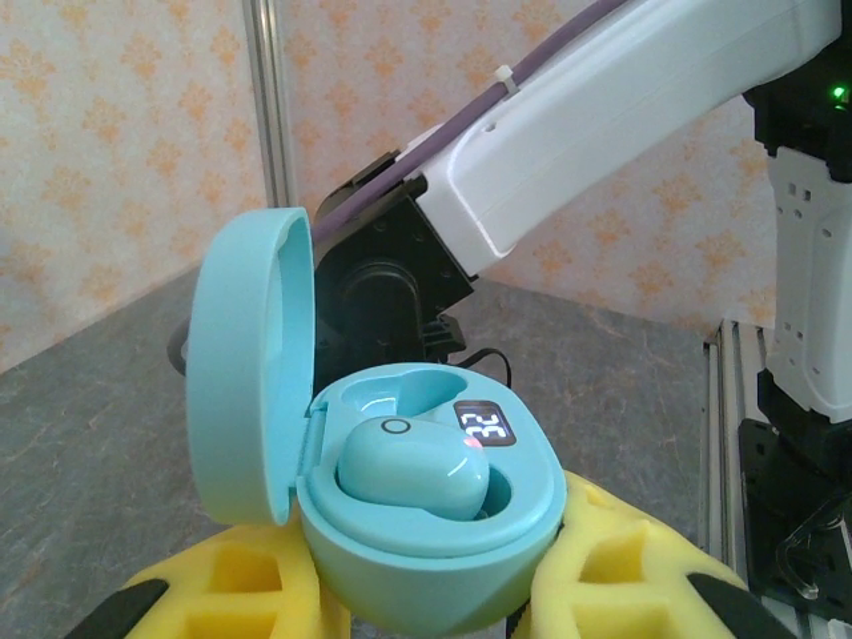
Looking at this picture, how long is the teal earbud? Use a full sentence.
The overall length of the teal earbud works out to 2.2 cm.

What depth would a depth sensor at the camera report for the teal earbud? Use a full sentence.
From the viewpoint of this photo, the teal earbud is 7.3 cm away.

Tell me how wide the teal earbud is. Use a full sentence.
Side to side, the width of the teal earbud is about 1.3 cm.

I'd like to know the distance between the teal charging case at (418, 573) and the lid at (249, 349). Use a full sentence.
The 3D distance between the teal charging case at (418, 573) and the lid at (249, 349) comes to 3.4 cm.

